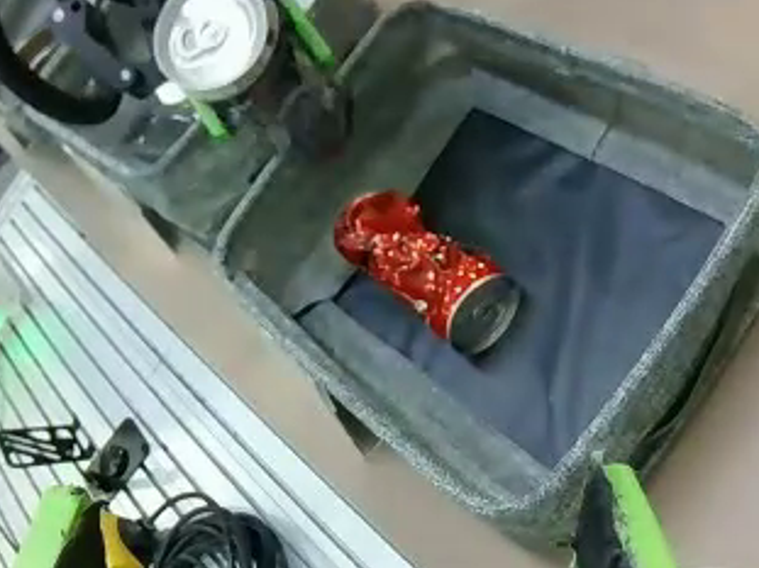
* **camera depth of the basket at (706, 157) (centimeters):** 44.0
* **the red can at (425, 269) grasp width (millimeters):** 45
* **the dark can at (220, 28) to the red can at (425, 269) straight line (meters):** 0.192
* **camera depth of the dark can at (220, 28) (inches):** 14.7
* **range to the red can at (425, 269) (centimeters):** 49.7
